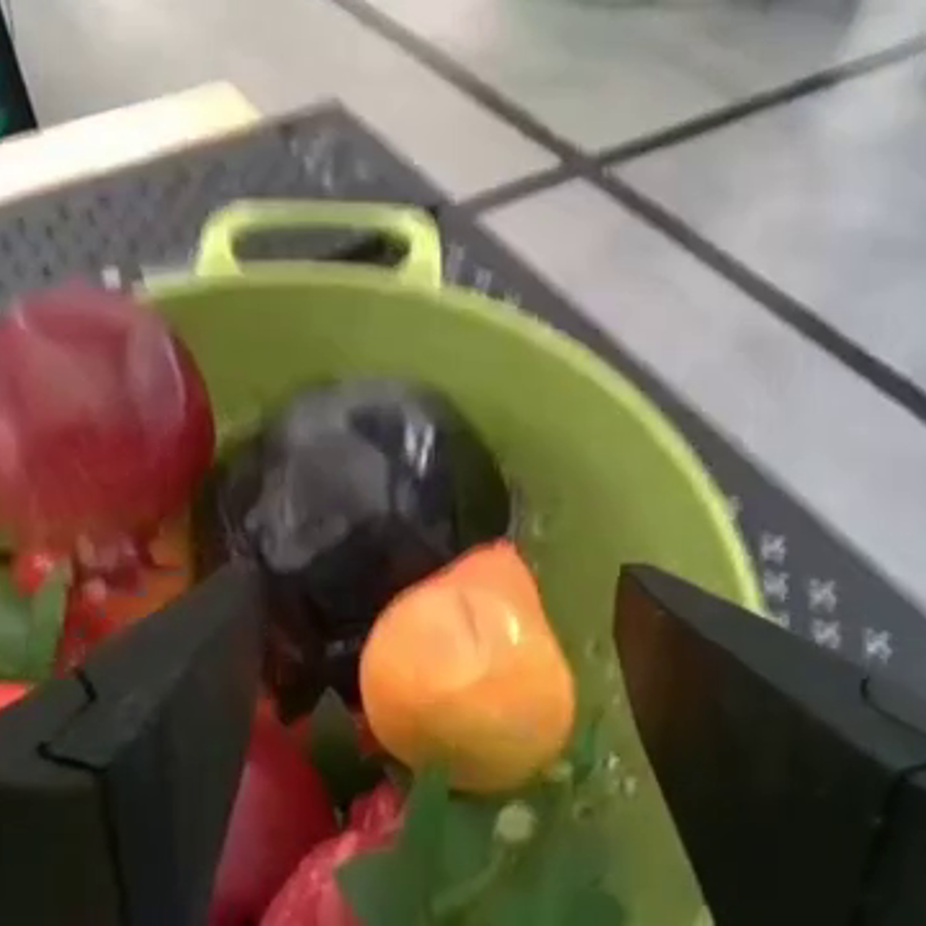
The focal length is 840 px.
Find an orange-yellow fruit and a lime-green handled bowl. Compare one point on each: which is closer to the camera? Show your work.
Orange-yellow fruit: pixel (466, 677), depth ≈ 11.4 cm
Lime-green handled bowl: pixel (289, 325), depth ≈ 17.9 cm
Comparison: 11.4 < 17.9
Answer: orange-yellow fruit
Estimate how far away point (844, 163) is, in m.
2.143
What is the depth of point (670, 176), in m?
2.111
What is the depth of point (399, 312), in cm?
17.4
